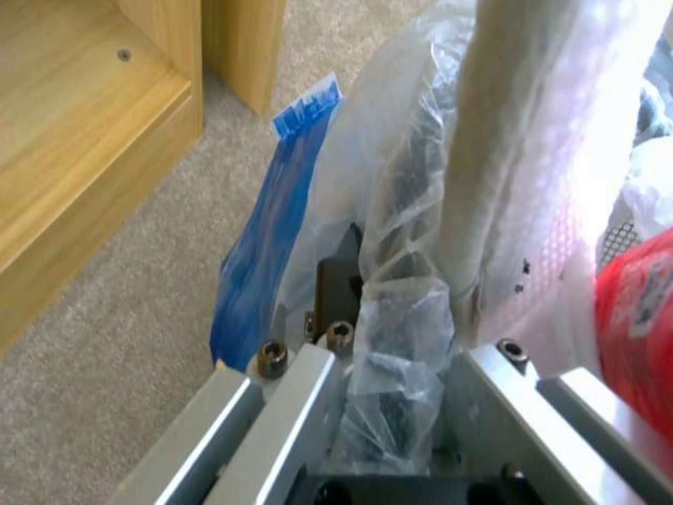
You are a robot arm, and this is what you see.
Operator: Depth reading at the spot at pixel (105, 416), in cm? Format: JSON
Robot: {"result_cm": 35.4}
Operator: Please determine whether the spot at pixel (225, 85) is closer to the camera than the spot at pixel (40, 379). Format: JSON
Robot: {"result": false}
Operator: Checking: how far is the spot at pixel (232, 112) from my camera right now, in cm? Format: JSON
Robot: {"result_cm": 52.5}
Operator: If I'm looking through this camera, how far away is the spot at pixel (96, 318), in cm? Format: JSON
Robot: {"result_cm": 37.9}
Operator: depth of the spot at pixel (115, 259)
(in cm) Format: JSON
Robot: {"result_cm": 40.4}
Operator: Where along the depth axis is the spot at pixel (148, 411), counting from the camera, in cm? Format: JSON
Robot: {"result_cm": 36.8}
